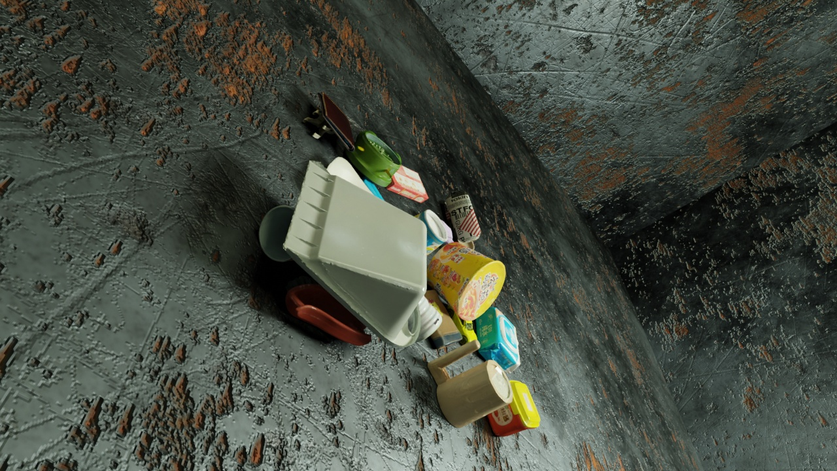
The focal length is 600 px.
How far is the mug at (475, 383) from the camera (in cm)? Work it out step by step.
Edge pixels: (439, 405), (505, 372)
Actual span ≈ 12.6 cm
Span in pixels = √((505 − 439)² + (405 − 372)²) = 74 px
Depth = focal length × actual span ÷ span in pixels = 600 × 12.6 ÷ 74 = 102.2 cm
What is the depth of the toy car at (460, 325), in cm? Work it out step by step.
Edge pixels: (449, 309), (467, 342)
Actual span ≈ 7.8 cm
Span in pixels = √((467 − 449)² + (342 − 309)²) = 38 px
Depth = focal length × actual span ÷ span in pixels = 600 × 7.8 ÷ 38 = 123.2 cm
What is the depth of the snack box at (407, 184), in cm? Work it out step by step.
Edge pixels: (391, 180), (428, 197)
Actual span ≈ 9.5 cm
Span in pixels = √((428 − 391)² + (197 − 180)²) = 41 px
Depth = focal length × actual span ÷ span in pixels = 600 × 9.5 ÷ 41 = 139.0 cm
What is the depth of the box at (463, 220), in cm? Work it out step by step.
Edge pixels: (453, 191), (472, 249)
Actual span ≈ 15.3 cm
Span in pixels = √((472 − 453)² + (249 − 191)²) = 61 px
Depth = focal length × actual span ÷ span in pixels = 600 × 15.3 ÷ 61 = 150.5 cm
